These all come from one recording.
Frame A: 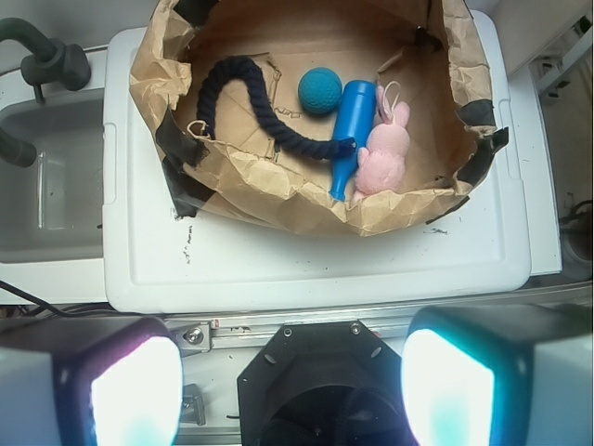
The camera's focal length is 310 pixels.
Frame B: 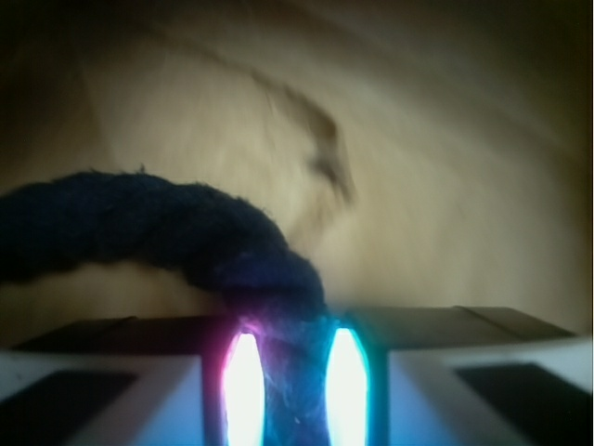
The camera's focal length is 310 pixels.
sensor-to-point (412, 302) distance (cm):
10
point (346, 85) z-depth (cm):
10
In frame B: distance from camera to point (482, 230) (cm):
11
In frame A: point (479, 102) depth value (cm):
20
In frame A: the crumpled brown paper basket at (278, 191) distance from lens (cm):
20
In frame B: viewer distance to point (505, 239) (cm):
11
